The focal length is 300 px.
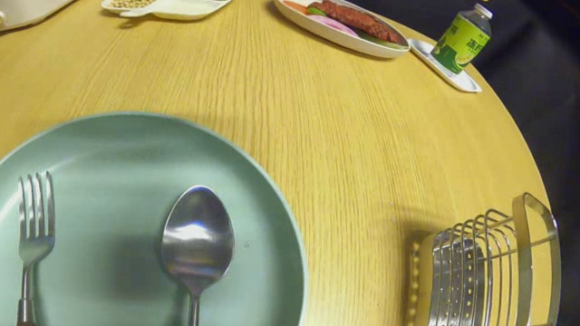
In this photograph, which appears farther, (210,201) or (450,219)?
(450,219)

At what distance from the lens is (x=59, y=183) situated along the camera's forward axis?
5.61 inches

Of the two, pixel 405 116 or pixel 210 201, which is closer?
pixel 210 201

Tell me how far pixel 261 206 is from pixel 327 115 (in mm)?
127

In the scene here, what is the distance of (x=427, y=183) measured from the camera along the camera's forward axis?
9.92 inches

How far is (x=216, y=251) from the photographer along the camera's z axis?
14.8 cm

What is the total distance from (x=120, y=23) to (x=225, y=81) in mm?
183

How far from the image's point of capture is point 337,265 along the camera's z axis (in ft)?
0.584

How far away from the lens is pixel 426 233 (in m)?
0.220

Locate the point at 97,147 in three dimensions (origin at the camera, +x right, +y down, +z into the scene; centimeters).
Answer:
(-11.9, -1.8, 16.1)

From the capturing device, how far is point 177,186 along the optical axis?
169mm

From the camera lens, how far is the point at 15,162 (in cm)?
12.2

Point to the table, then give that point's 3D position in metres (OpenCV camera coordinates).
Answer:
[361,139], at (0.062, -0.025, 0.252)

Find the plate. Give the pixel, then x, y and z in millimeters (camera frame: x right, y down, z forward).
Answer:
[116, 158], at (-106, -8, 164)

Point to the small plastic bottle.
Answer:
(461, 40)

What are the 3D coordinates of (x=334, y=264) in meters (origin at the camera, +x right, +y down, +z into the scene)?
(0.031, 0.071, 0.178)

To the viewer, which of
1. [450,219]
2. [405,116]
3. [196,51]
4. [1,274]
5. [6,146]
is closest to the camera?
[1,274]

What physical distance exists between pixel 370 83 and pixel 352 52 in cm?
7.0

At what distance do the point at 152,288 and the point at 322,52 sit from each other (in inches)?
12.74

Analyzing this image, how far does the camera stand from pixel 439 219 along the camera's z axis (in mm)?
234
